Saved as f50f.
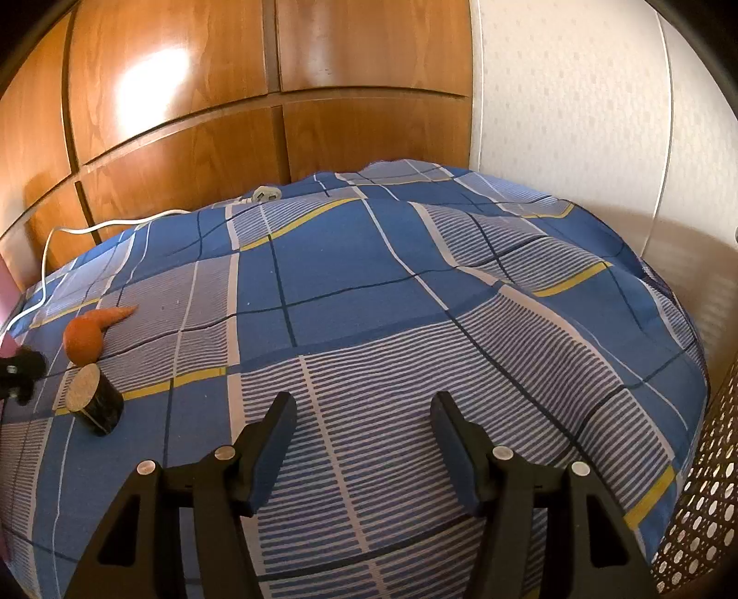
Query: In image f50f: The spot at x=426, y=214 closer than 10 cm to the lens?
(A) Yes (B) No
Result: (B) No
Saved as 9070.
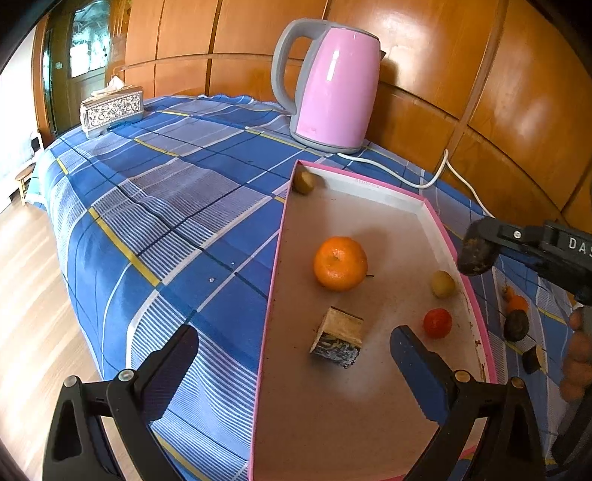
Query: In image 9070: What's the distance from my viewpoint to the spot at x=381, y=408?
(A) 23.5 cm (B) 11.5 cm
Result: (B) 11.5 cm
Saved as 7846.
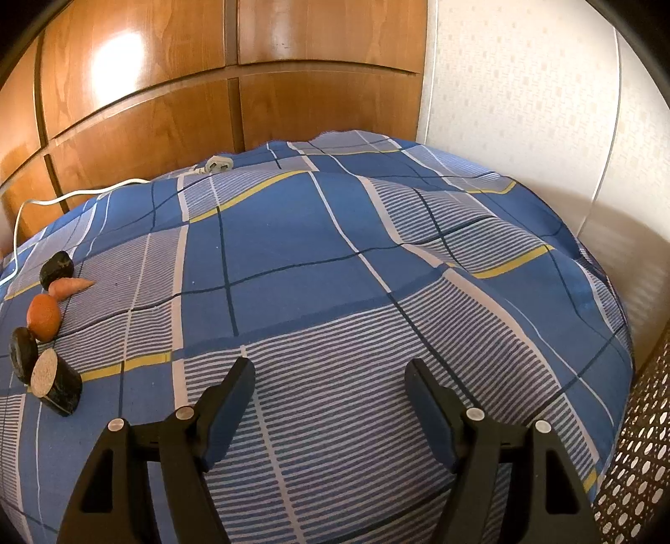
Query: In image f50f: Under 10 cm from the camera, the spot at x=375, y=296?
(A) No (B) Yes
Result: (A) No
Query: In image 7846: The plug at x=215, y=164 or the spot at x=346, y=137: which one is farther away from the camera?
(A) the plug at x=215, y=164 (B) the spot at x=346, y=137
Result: (B) the spot at x=346, y=137
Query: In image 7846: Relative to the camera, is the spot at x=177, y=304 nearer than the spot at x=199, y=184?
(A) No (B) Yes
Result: (B) Yes
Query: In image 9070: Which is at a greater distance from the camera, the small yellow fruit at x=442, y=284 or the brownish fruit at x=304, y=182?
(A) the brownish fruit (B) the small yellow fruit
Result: (A) the brownish fruit
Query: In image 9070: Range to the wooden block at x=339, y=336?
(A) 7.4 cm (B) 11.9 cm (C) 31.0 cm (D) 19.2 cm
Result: (B) 11.9 cm
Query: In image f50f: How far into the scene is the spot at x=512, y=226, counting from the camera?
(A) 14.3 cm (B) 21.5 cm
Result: (B) 21.5 cm
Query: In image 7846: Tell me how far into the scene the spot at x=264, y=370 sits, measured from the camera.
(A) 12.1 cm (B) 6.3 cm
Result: (A) 12.1 cm
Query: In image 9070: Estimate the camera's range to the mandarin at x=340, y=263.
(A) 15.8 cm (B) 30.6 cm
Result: (A) 15.8 cm
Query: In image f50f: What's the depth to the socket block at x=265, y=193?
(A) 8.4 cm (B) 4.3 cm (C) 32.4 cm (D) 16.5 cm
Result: (C) 32.4 cm
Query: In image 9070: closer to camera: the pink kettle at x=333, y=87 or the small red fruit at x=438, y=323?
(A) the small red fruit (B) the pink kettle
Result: (A) the small red fruit
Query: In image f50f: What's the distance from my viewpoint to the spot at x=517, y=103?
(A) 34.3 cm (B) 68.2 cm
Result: (A) 34.3 cm
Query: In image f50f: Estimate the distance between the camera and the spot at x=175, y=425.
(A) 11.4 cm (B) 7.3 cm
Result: (A) 11.4 cm
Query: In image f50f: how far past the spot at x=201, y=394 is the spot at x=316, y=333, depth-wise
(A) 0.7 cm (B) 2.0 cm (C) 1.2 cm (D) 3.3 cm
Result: (D) 3.3 cm
